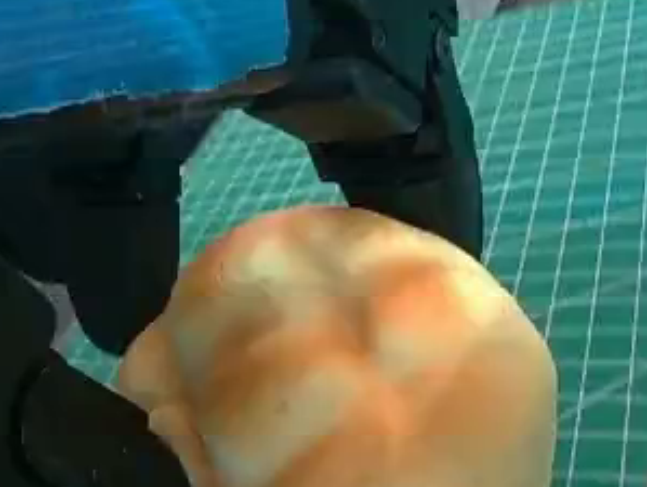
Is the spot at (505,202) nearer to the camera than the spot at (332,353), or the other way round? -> the spot at (332,353)
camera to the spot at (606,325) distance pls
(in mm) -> 196 millimeters
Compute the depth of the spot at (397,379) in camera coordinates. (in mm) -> 120 millimeters
